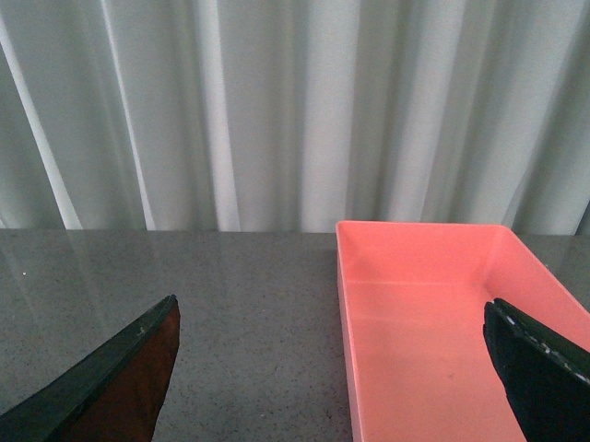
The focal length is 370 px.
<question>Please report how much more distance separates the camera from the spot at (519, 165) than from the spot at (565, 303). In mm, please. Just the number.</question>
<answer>227</answer>
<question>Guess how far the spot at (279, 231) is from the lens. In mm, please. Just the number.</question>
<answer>754</answer>
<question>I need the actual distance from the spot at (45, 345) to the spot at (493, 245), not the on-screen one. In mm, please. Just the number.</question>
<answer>624</answer>
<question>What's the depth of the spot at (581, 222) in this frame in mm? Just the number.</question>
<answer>695</answer>
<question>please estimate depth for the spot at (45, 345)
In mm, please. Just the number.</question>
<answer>462</answer>
